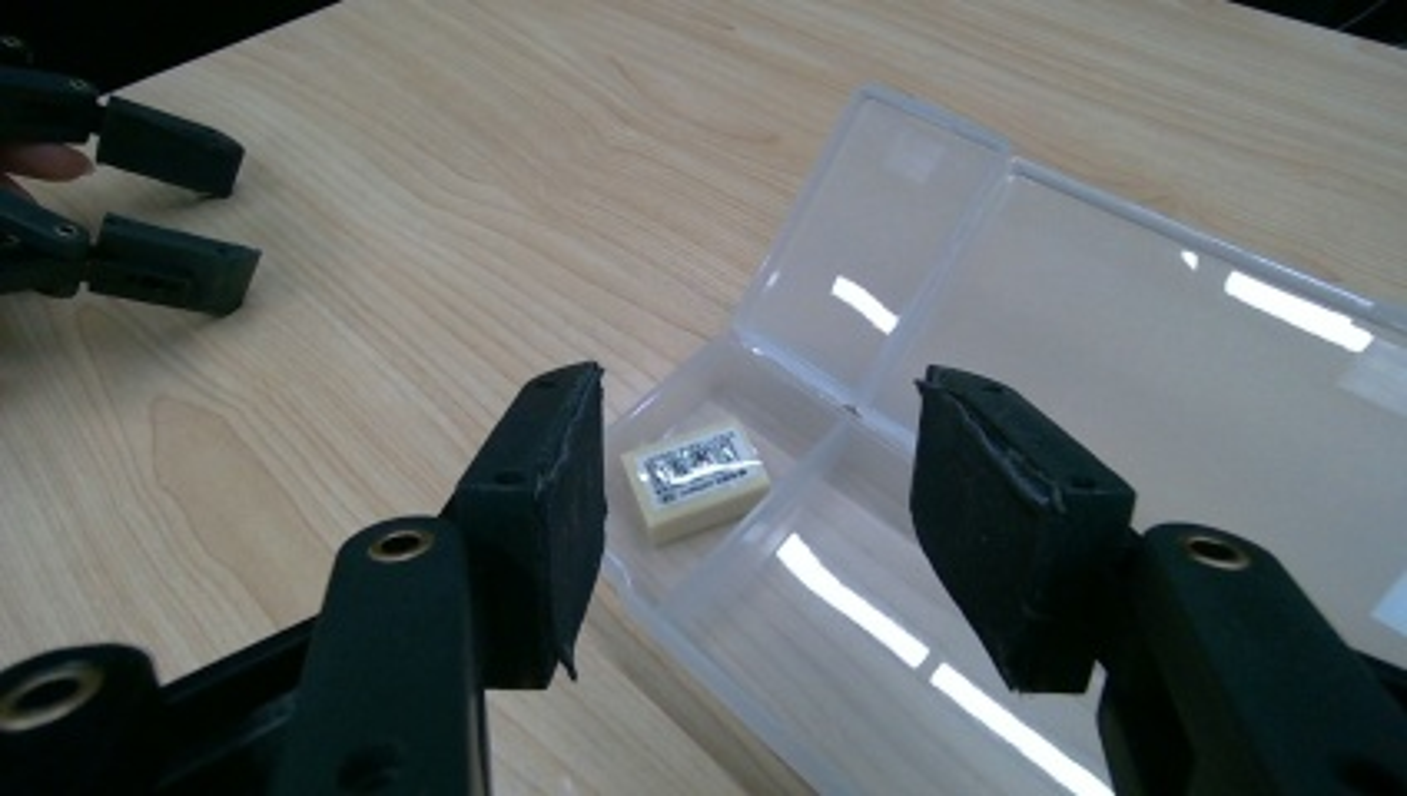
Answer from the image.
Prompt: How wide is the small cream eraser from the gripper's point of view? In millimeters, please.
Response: 33 millimetres

